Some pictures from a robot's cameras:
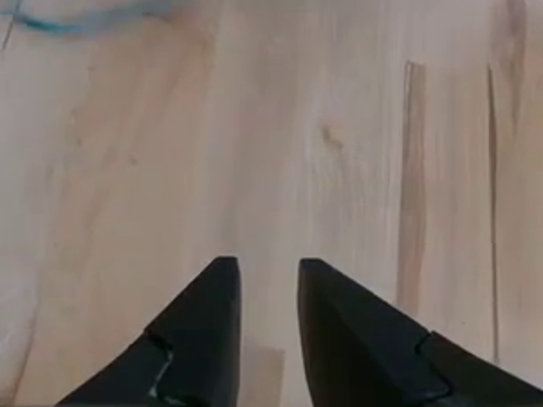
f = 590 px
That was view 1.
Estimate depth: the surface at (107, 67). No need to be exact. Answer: 22cm
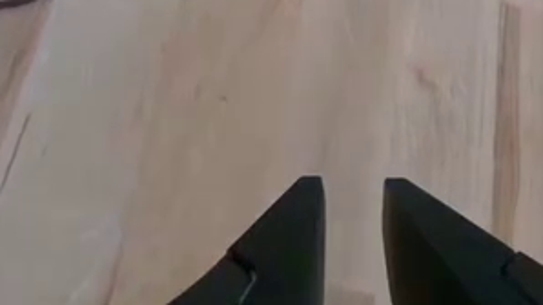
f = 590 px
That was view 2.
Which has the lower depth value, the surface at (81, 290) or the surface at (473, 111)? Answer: the surface at (81, 290)
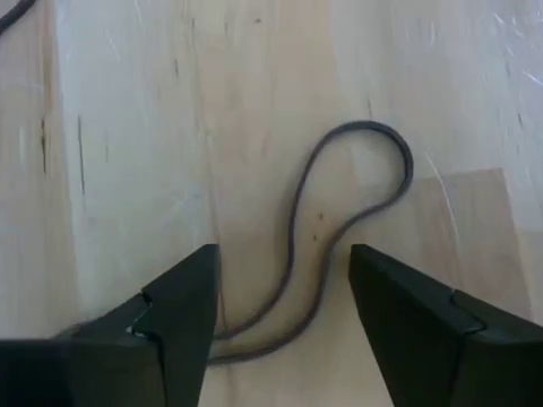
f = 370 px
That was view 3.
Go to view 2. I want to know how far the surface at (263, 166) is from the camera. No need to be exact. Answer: 21cm
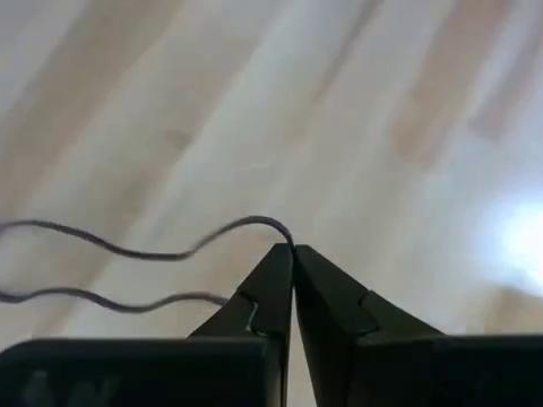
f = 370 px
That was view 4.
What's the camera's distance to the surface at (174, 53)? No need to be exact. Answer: 18cm
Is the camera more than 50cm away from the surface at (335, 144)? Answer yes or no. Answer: no
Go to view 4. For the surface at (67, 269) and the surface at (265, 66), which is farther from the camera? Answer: the surface at (265, 66)
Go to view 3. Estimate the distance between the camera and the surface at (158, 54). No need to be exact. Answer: 10cm
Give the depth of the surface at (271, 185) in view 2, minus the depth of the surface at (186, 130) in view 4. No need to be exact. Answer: 3cm
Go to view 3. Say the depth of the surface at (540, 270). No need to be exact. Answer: 9cm
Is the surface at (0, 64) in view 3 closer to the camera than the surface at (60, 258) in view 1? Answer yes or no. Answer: yes
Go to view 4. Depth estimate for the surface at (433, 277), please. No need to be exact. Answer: 23cm
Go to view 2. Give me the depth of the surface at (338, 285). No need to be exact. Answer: 21cm
